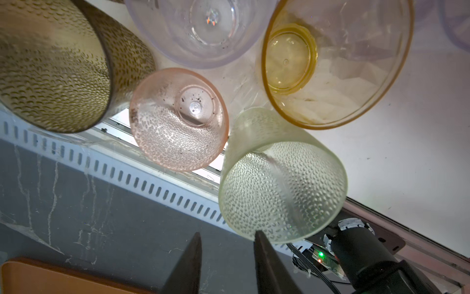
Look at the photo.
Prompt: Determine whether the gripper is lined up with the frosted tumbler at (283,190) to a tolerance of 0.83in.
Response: No

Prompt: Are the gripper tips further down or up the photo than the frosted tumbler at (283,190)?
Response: Down

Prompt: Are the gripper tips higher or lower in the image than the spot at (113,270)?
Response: Higher

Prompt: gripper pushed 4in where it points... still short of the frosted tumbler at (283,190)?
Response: No

